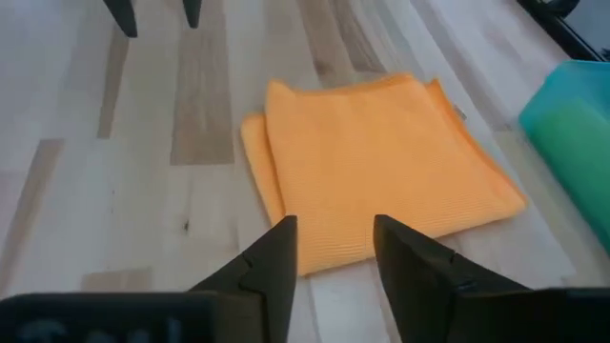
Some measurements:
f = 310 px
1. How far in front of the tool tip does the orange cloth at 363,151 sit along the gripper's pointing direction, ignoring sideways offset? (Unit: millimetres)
148
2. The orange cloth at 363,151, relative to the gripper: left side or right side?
right
